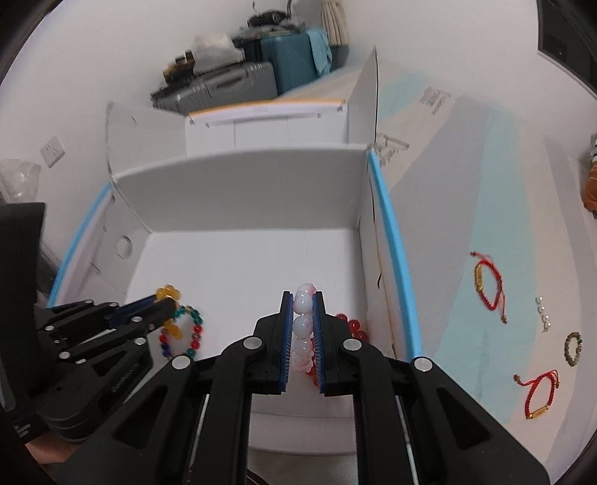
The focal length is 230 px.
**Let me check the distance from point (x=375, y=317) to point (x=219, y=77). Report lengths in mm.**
832 mm.

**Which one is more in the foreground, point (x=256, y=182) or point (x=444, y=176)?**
Point (x=256, y=182).

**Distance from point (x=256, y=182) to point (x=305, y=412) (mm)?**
237 mm.

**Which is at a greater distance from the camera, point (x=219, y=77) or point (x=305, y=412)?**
Point (x=219, y=77).

